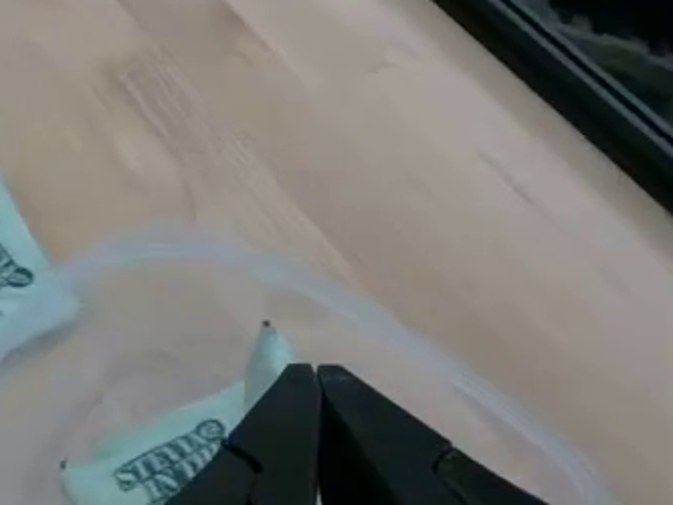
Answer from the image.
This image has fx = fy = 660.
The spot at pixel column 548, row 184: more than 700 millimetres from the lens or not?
no

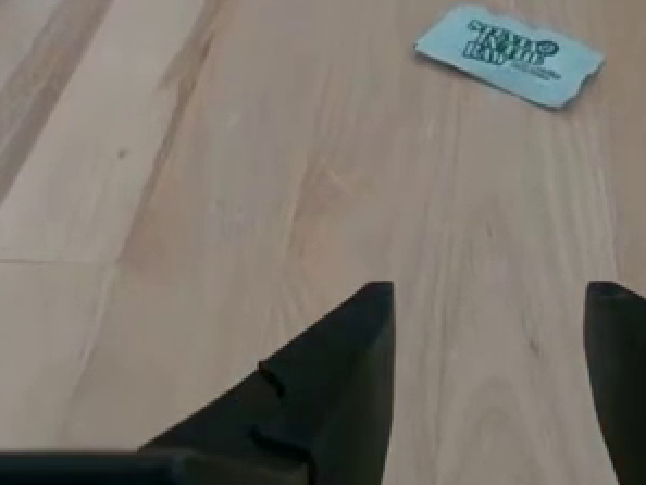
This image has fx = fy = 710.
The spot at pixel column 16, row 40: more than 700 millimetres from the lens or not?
no

